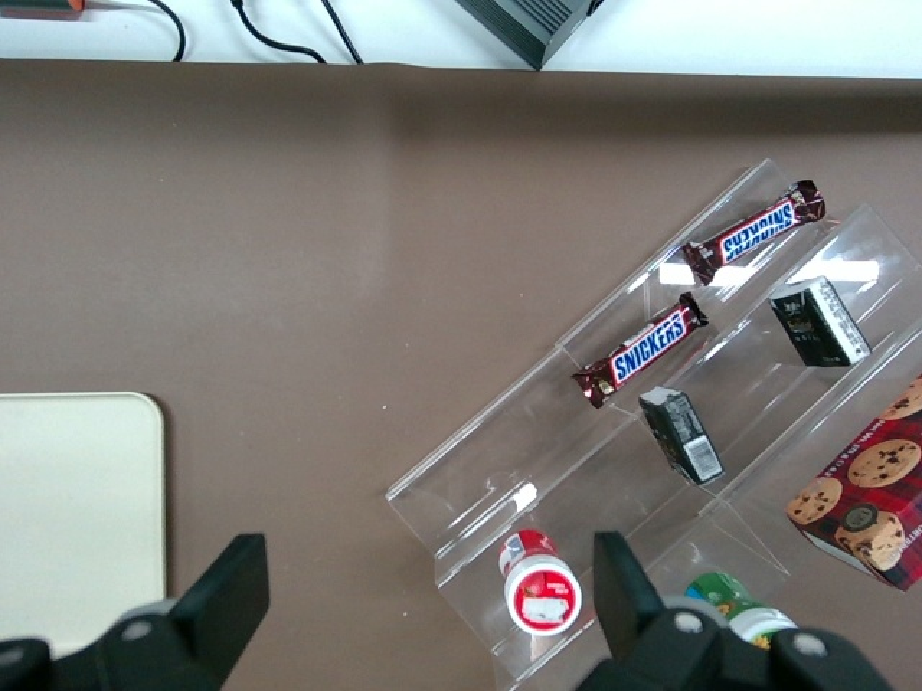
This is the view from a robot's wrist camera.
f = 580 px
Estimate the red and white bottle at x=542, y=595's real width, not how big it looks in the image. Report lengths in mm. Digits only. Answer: 48
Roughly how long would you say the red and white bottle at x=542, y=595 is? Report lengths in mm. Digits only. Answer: 79
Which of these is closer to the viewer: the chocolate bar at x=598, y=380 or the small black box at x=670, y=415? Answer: small black box
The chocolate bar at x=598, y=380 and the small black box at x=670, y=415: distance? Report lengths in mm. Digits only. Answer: 87
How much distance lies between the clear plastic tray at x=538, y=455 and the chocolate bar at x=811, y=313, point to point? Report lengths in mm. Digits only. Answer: 281
